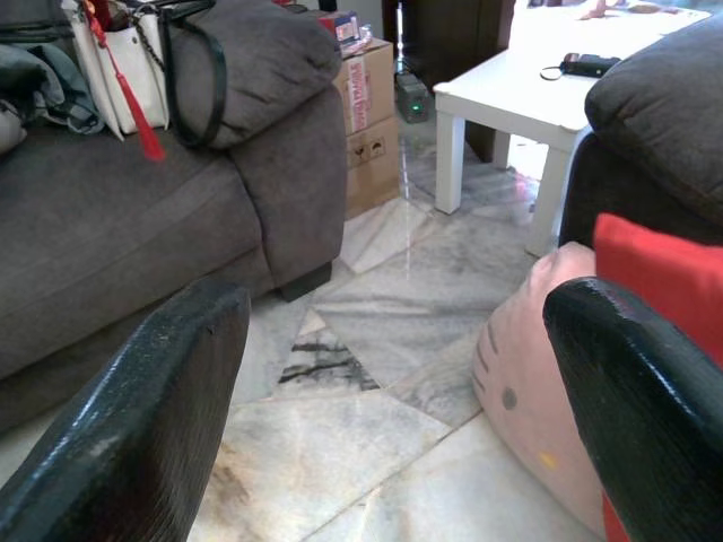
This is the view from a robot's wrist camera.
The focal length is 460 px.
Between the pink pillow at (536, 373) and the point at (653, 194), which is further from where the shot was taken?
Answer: The pink pillow at (536, 373) sits farther back.
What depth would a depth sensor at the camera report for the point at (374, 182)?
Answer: Close to 124.4 cm.
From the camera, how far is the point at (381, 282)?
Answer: I'd estimate 109.6 cm.
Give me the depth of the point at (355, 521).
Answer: Its depth is about 73.5 cm.
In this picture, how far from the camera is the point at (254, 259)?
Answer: The depth is 90.9 cm.
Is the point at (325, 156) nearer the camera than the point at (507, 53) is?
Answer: Yes
